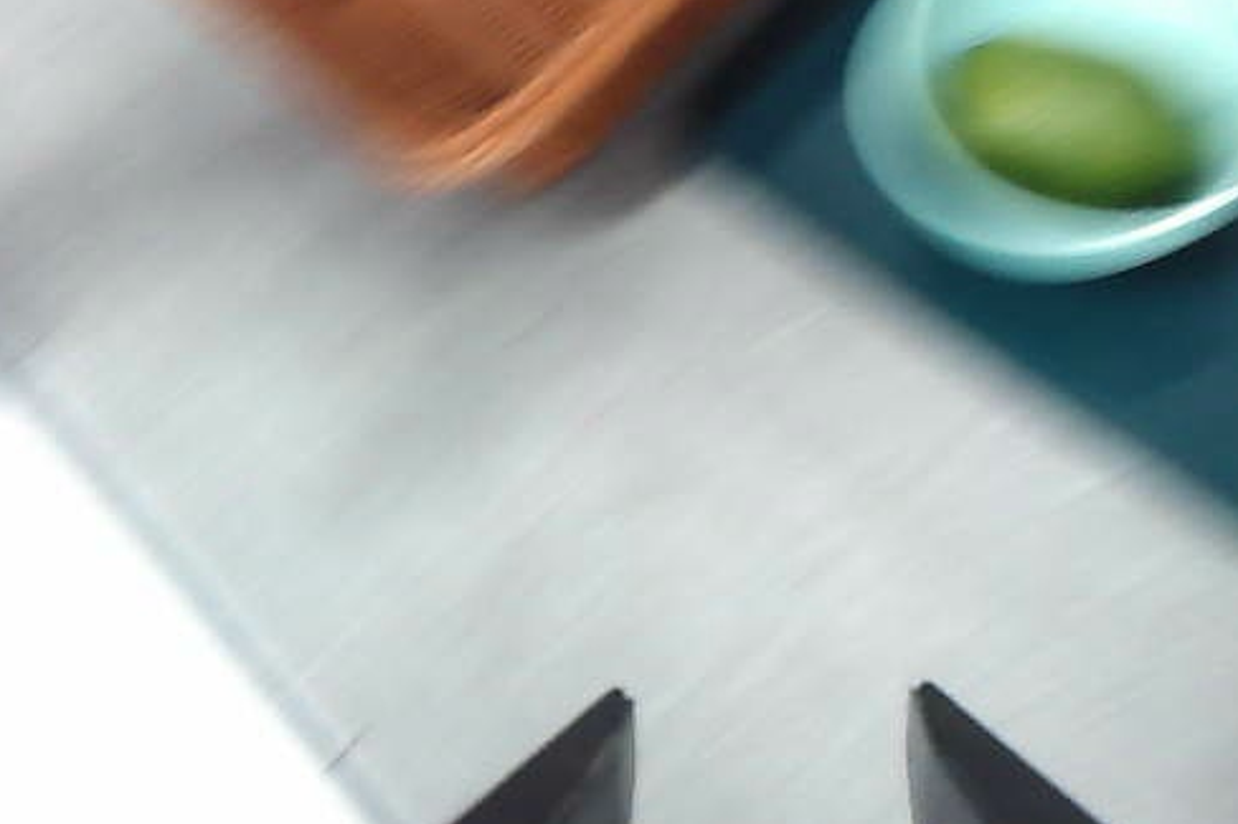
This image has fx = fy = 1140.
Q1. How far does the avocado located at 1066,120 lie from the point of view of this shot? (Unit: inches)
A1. 13.1 in

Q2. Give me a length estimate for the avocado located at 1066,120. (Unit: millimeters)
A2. 86 mm

